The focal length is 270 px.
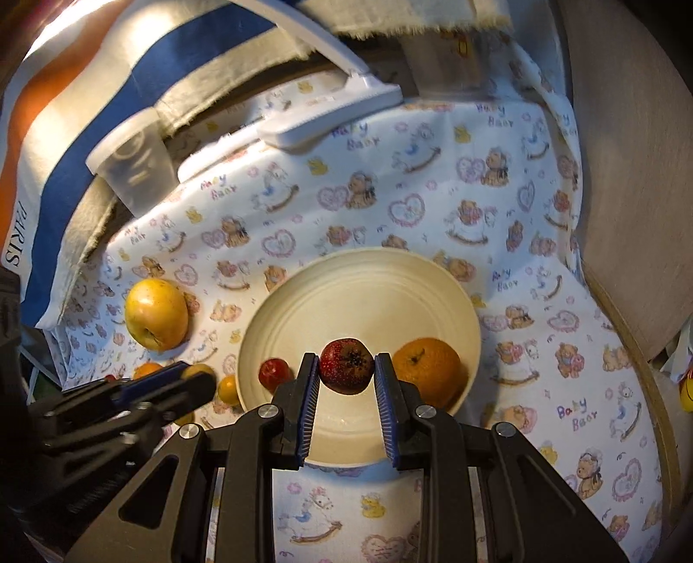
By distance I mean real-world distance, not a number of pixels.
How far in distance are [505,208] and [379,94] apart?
0.512 feet

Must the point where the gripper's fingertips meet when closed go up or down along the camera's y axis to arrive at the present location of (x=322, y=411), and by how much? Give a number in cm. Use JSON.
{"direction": "down", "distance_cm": 5.2}

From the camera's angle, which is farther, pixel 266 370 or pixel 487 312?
pixel 487 312

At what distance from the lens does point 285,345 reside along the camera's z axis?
23.4 centimetres

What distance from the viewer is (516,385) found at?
0.540ft

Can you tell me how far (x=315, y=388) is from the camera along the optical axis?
10.6cm

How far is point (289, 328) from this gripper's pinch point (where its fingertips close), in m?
0.129

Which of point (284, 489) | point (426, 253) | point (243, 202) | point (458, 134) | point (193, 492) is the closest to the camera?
point (193, 492)

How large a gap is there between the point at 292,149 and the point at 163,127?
0.188m

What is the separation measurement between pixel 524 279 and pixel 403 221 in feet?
0.493

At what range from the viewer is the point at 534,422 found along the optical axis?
0.140 m

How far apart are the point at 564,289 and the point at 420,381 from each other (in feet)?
0.674

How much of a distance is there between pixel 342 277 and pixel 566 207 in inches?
10.43

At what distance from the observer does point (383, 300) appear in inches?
9.25

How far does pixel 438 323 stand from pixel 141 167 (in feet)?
1.093

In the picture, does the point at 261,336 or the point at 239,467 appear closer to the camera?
the point at 239,467

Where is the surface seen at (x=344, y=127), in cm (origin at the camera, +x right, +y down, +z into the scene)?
(-0.2, -13.5, 18.9)

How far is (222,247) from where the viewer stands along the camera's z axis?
260 millimetres

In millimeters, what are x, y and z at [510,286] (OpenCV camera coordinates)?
(175, -7, 247)

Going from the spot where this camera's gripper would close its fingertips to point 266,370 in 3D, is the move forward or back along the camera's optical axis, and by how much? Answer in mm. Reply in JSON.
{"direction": "forward", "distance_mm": 67}

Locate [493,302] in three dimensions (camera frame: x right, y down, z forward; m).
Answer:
(0.150, 0.010, 0.242)

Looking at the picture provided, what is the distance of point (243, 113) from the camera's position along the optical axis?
0.837 feet

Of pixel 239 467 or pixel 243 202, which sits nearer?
pixel 239 467

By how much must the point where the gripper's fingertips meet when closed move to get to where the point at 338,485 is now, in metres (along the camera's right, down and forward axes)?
(-0.006, 0.095, 0.017)

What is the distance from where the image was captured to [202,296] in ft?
0.997

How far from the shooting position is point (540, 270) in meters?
0.244

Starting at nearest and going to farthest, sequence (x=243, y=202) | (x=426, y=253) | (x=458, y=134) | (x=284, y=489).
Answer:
(x=284, y=489) < (x=458, y=134) < (x=243, y=202) < (x=426, y=253)
